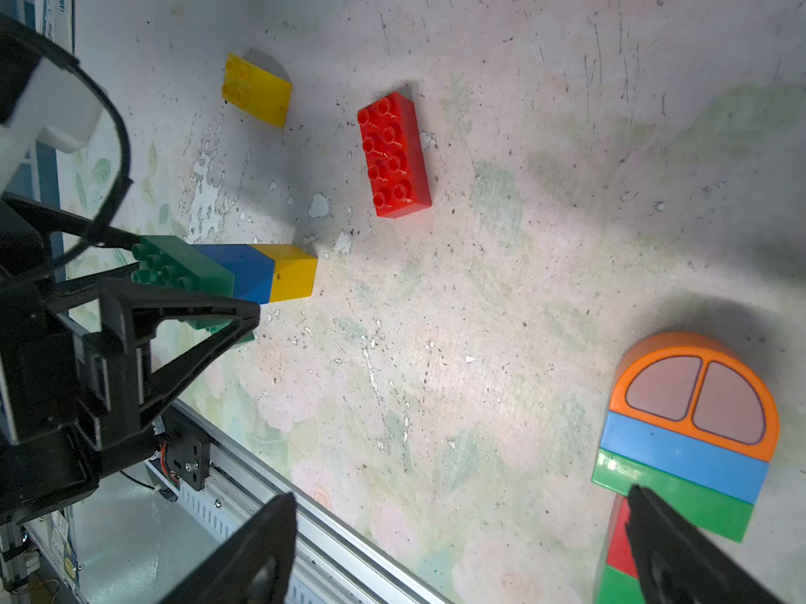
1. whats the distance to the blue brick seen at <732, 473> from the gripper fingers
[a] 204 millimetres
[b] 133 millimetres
b
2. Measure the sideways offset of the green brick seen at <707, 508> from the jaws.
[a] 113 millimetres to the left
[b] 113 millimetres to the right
b
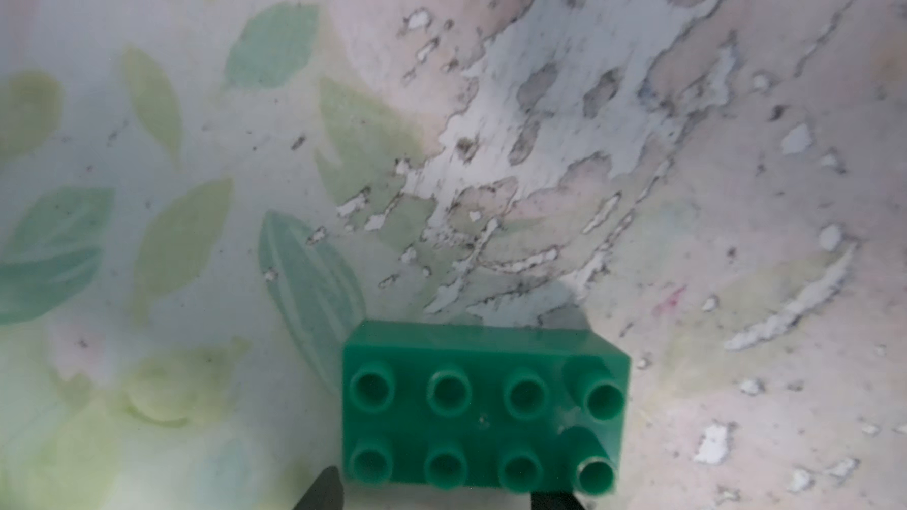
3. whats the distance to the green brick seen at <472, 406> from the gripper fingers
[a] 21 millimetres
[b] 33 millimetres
b
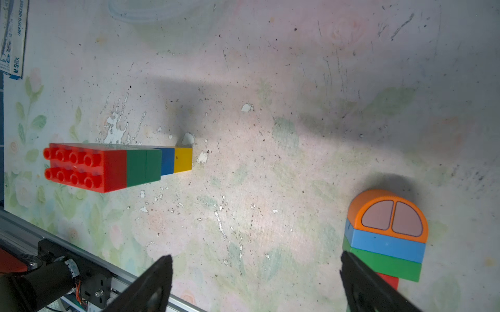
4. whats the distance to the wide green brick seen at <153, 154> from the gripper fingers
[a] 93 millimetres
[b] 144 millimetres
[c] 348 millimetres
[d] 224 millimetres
b
